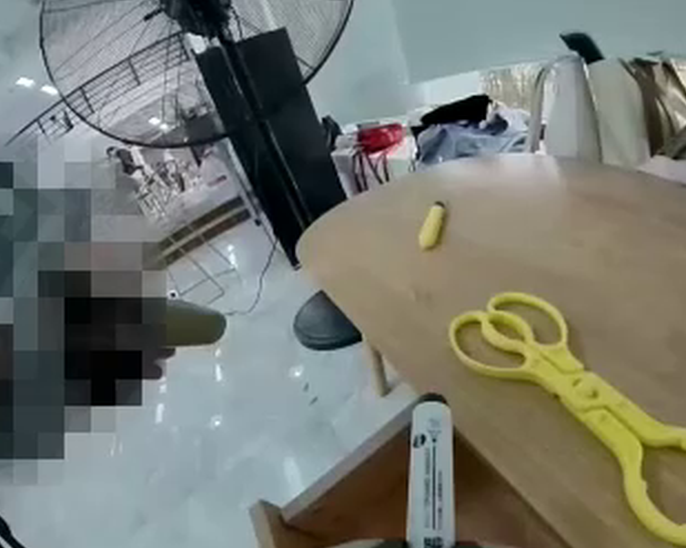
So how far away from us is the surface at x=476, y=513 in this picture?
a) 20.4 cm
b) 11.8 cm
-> a
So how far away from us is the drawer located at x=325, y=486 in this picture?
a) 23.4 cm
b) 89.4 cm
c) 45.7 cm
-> a
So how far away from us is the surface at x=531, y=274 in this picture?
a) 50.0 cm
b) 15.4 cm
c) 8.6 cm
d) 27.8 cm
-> d
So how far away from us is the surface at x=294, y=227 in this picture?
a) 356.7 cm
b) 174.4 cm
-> b
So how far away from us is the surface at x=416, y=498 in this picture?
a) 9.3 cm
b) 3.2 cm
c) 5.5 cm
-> a
